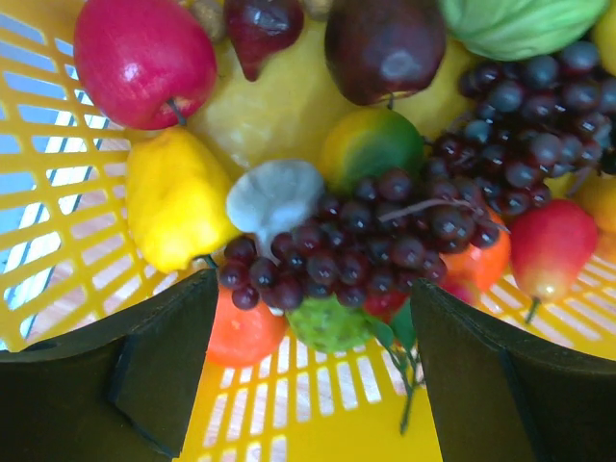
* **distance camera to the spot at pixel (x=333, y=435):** 21.1 centimeters.
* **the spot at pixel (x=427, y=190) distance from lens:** 20.2 centimeters.
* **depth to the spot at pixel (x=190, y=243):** 23.1 centimeters.
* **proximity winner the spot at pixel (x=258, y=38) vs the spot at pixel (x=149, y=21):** The spot at pixel (x=149, y=21).
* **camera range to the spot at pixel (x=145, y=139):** 26.0 centimeters.
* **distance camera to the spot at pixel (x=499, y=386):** 7.6 centimeters.
